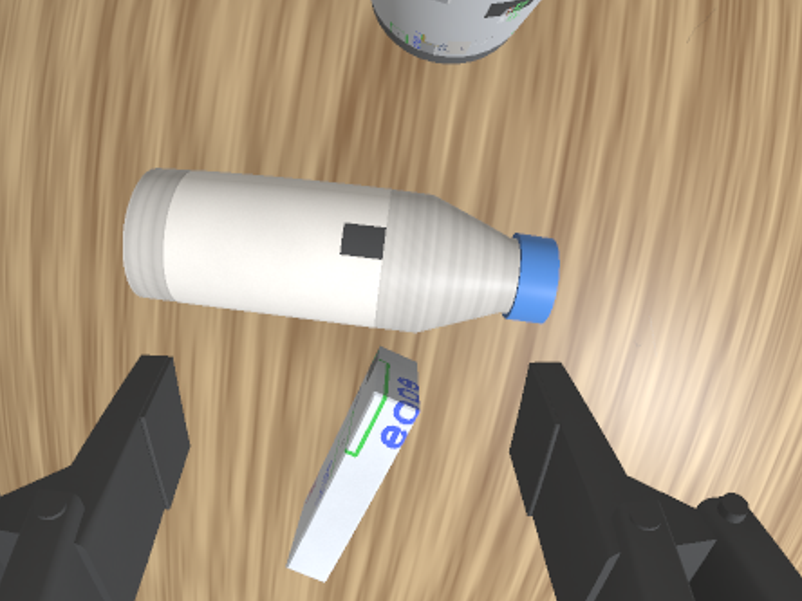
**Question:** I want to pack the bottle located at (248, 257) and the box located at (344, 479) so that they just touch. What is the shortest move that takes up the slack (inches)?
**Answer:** 0.6

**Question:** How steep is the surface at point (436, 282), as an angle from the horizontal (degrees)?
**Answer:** 21

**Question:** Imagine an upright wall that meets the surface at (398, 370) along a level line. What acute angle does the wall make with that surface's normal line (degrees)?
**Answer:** 90

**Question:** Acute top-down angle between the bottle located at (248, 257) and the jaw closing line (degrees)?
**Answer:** 5

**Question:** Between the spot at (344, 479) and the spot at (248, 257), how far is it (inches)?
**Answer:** 3.2

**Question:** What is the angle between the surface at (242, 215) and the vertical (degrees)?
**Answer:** 60

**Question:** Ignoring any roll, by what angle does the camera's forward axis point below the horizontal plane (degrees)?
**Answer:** 77

